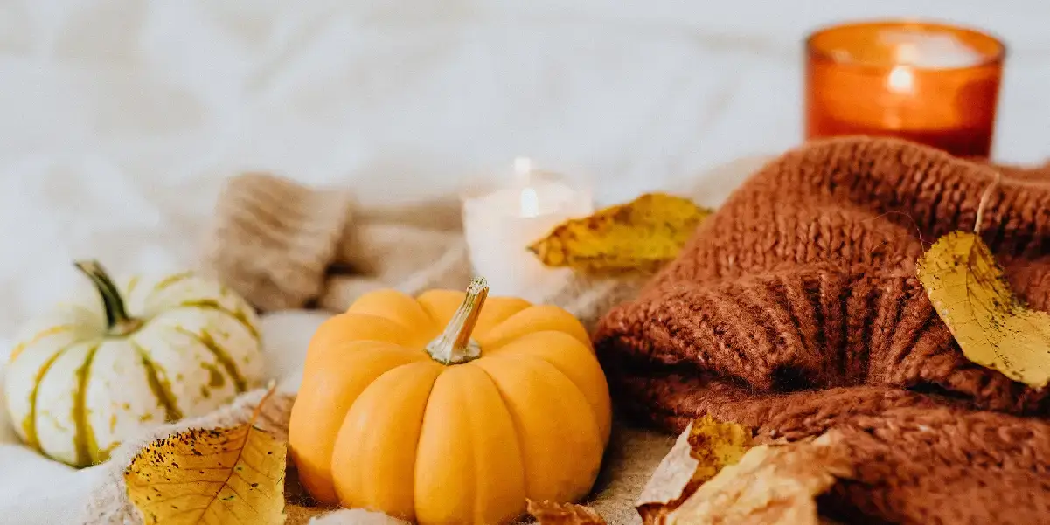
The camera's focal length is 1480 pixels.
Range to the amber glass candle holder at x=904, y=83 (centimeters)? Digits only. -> 59.9
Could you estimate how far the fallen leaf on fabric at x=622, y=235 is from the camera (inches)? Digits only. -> 22.4
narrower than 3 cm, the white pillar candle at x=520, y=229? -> No.
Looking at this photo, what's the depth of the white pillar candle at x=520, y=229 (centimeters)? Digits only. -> 57.7
